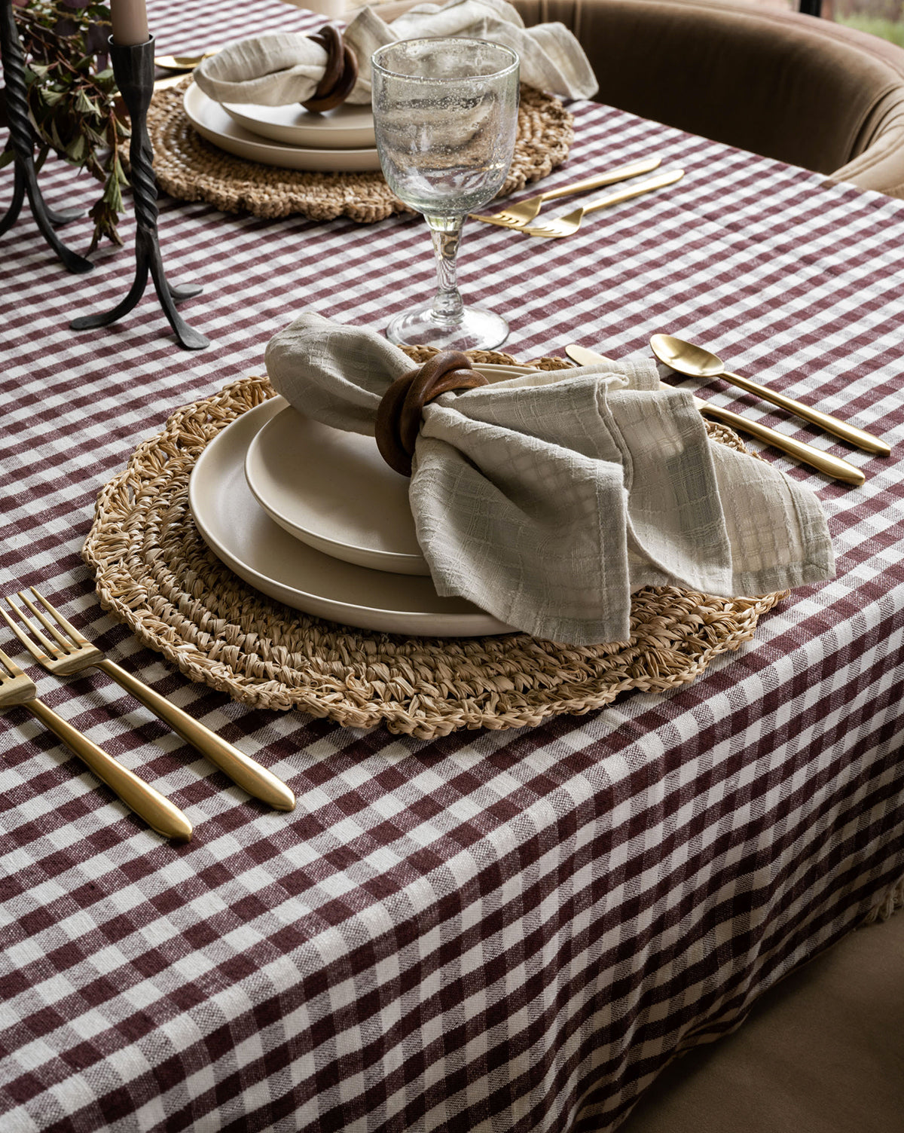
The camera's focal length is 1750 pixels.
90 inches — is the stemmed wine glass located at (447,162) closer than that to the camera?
Yes

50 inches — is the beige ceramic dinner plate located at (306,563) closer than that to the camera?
Yes

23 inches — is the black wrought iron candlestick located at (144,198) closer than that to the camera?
No

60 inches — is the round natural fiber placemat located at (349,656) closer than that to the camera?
Yes

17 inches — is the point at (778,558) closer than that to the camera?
No

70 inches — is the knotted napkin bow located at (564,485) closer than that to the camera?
Yes

